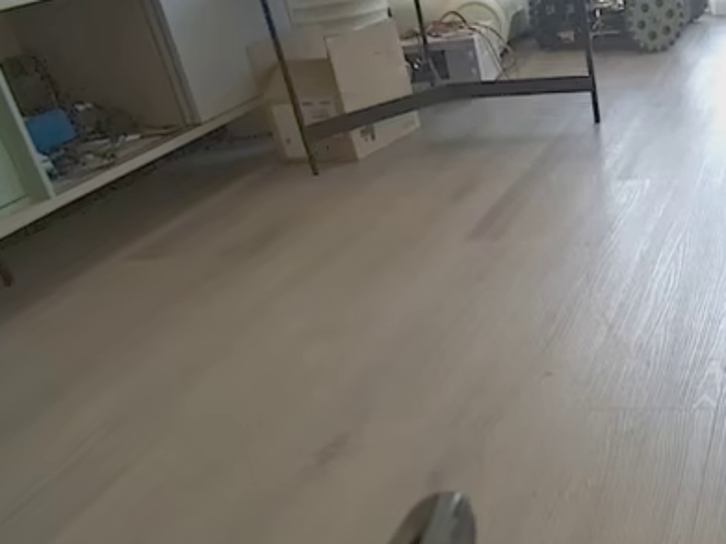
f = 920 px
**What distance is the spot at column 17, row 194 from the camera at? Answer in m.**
Approximately 2.006 meters.

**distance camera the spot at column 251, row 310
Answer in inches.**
Approximately 68.8 inches.

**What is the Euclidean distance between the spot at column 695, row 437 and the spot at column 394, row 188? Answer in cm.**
Approximately 135.9 centimeters.

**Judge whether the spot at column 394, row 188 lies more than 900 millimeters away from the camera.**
Yes.

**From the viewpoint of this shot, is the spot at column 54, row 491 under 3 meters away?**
Yes.

